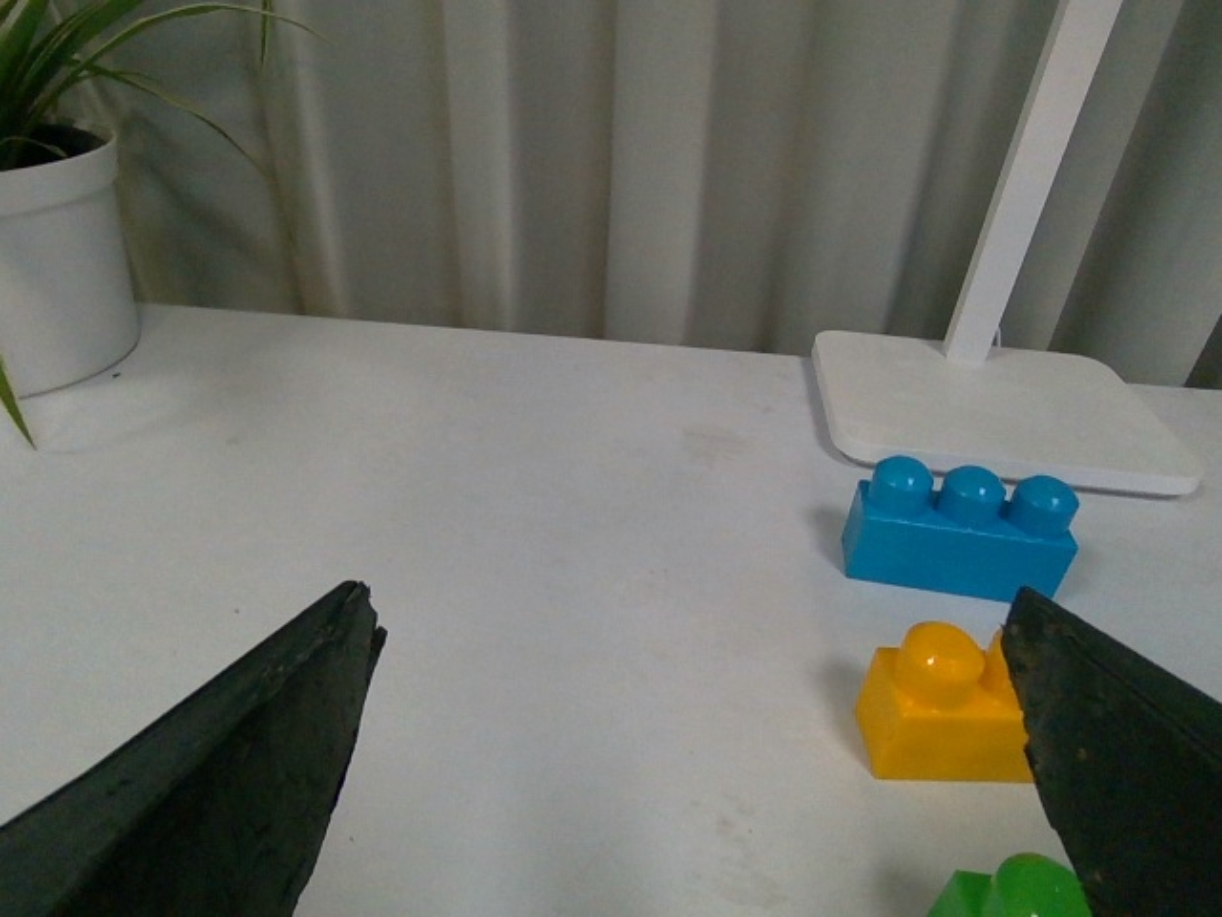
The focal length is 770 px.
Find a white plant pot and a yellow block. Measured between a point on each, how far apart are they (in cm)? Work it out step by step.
White plant pot: at (69, 319), depth ≈ 48.4 cm
Yellow block: at (940, 715), depth ≈ 26.3 cm
Difference across the image ≈ 49.5 cm
Depth difference = 48.4 - 26.3 = 22.1 cm
Straight-line distance = sqrt(difference across the image^2 + depth difference^2) = sqrt(49.5^2 + 22.1^2) = 54.2 cm
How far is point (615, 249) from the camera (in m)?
0.64
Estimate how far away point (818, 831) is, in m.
0.27
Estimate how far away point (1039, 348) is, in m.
0.64
